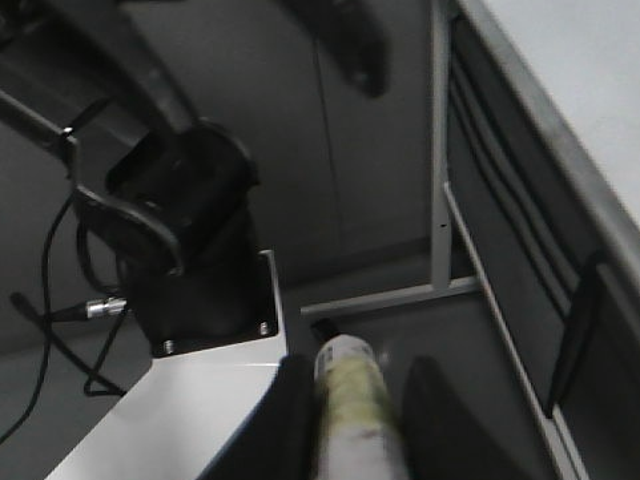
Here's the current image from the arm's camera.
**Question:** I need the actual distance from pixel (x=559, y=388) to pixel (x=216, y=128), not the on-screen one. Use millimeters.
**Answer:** 479 mm

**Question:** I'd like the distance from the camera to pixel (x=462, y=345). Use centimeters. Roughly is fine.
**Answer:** 130 cm

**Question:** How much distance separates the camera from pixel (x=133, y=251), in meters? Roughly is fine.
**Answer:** 0.40 m

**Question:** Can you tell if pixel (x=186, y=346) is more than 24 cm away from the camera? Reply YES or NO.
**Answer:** YES

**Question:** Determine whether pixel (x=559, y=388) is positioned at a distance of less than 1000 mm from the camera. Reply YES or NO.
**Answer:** YES

